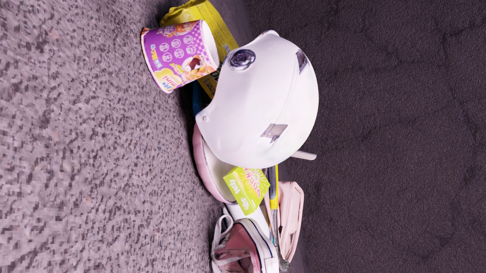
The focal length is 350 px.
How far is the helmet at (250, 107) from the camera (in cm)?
62.6
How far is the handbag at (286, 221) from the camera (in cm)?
99.0
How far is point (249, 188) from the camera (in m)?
0.691
